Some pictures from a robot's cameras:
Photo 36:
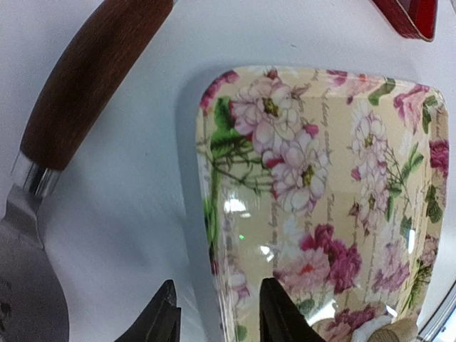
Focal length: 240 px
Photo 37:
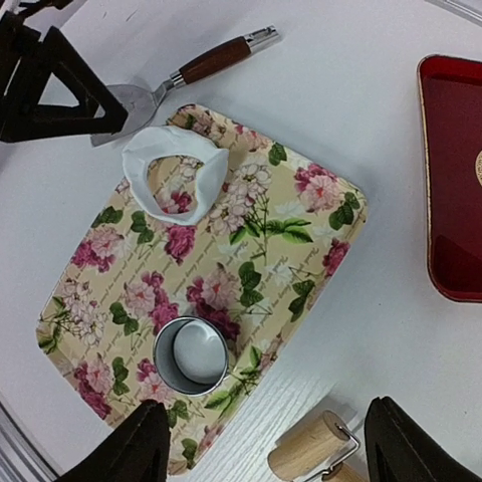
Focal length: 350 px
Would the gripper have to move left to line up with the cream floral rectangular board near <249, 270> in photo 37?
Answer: Yes
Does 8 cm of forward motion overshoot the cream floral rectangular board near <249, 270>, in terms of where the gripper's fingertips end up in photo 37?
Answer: No
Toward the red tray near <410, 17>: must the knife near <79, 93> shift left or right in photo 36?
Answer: right
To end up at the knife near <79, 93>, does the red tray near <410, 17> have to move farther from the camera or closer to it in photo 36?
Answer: closer
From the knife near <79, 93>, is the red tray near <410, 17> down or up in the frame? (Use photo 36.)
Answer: up
